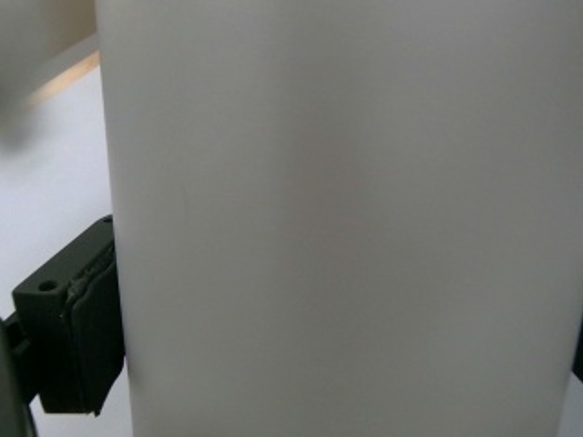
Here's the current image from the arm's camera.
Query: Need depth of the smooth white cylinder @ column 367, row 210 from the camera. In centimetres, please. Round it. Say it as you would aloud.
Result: five centimetres
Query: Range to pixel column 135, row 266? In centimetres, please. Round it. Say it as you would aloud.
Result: seven centimetres
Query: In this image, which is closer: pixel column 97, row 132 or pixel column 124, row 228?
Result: pixel column 124, row 228
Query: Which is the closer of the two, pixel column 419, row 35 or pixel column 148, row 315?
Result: pixel column 419, row 35
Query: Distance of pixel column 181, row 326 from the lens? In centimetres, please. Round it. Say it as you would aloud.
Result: six centimetres
